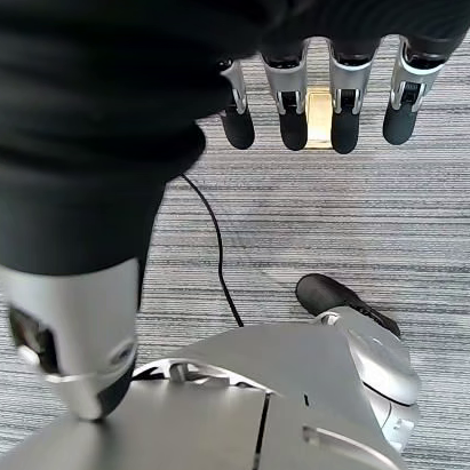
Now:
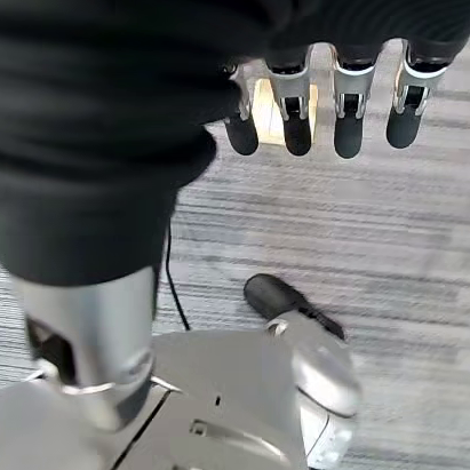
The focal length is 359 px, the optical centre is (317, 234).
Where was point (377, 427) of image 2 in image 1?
[443, 426]
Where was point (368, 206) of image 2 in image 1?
[414, 199]
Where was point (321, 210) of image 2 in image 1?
[366, 208]
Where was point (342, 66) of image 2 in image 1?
on the gripper
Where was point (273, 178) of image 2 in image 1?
[317, 181]
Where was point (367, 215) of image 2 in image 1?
[413, 209]
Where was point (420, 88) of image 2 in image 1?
on the gripper
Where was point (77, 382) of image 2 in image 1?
on the gripper
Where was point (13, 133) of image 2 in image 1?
on the gripper
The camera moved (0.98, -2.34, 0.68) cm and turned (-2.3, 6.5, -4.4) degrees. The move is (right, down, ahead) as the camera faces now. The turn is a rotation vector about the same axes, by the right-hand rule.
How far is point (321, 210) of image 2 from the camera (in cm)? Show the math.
Match in image 1: (366, 208)
Lens distortion: small
Without the rotation = (366, 208) rotated by (2.3, -6.5, 4.4) degrees = (327, 196)
Parallax in y = 196 - 210 = -14 px
Pixels from centre = 196 - 234 = -38 px
Depth = (focal length · move down - pixels from centre · move ahead) / parallax = (359 · (-2.34) - (-38) · 0.68) / (-14) = (-840.06 - (-25.84)) / (-14) = -814.22 / (-14) = 58.2 cm
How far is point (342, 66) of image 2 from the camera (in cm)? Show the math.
Match in image 1: it moves with the camera, so can't triangulate
Depth ≈ 13.3 cm
